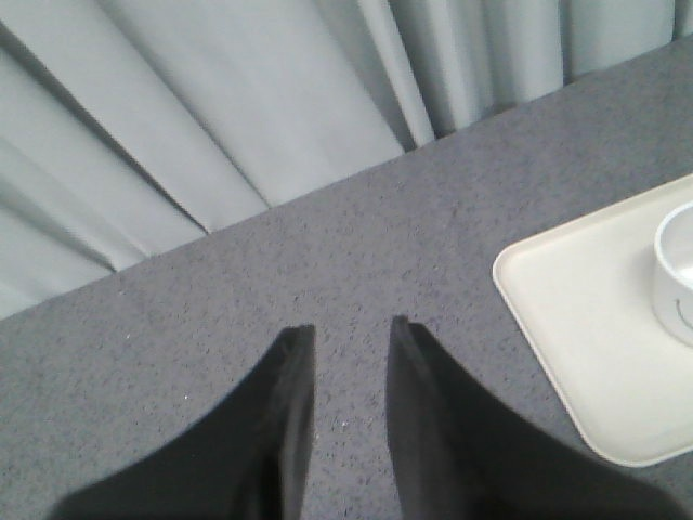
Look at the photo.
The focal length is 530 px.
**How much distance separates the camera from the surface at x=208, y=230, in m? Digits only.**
0.695

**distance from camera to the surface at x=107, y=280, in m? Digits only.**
0.712

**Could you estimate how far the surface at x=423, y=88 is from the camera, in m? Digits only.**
0.645

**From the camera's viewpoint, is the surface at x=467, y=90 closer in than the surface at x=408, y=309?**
No

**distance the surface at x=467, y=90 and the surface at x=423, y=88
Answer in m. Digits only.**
0.053

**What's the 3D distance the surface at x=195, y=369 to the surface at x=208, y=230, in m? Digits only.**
0.197

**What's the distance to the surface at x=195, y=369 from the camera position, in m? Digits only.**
0.570

